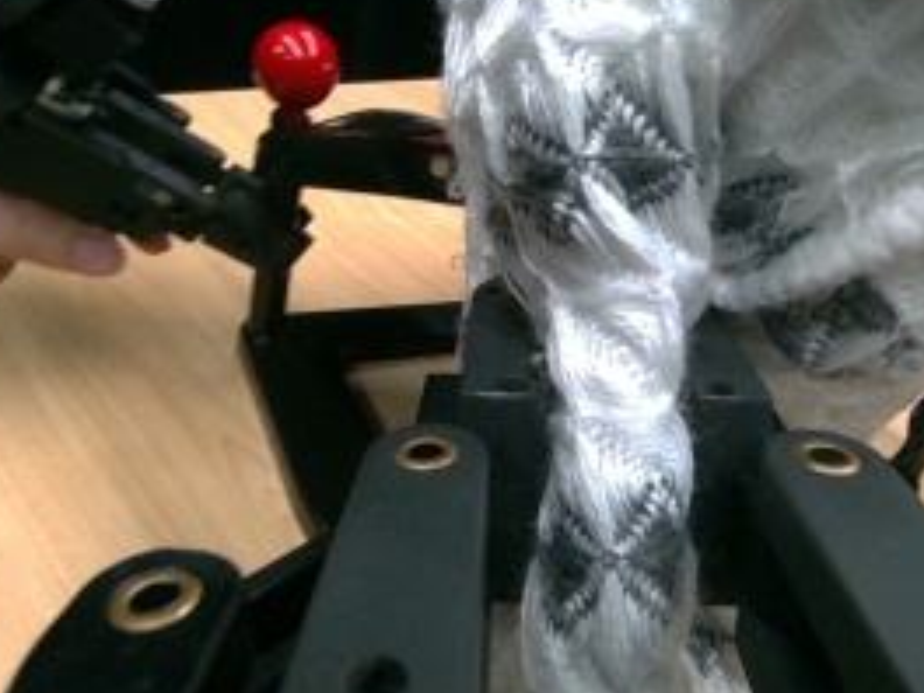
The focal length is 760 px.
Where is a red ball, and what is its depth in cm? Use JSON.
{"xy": [299, 61], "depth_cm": 28.6}
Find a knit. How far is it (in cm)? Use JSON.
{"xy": [831, 103], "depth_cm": 8.5}
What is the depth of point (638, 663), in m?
0.07
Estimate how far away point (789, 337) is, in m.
0.10
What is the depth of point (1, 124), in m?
0.24
